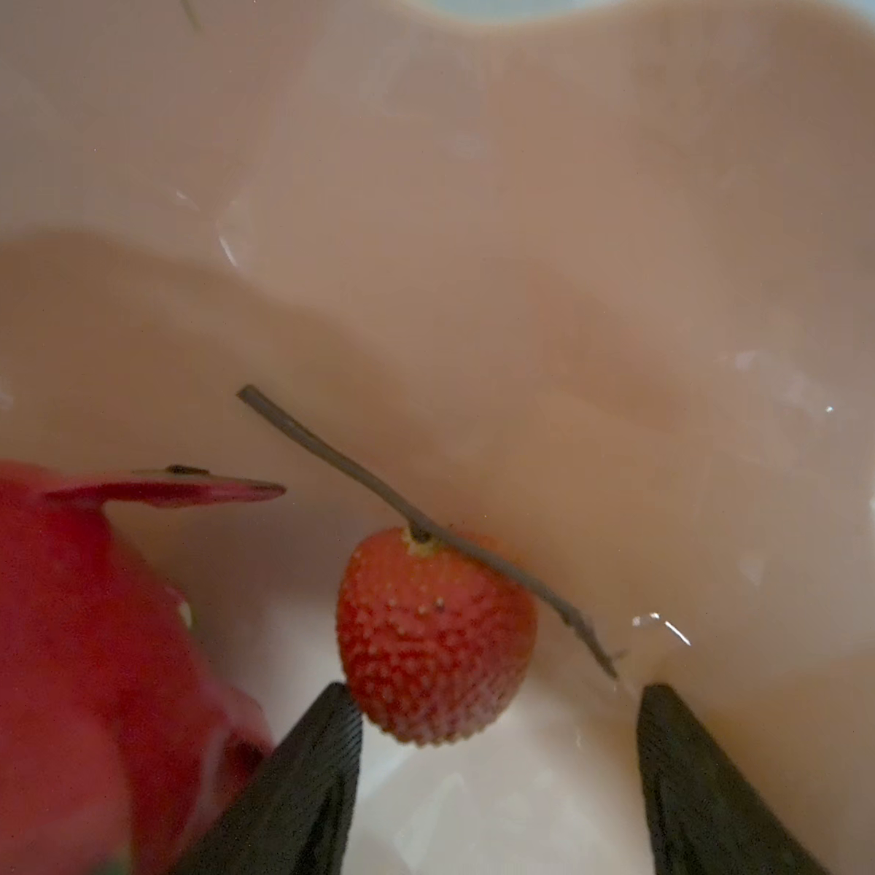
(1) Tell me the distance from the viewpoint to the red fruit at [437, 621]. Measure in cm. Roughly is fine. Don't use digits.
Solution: nine centimetres
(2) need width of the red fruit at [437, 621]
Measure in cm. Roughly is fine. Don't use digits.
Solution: four centimetres
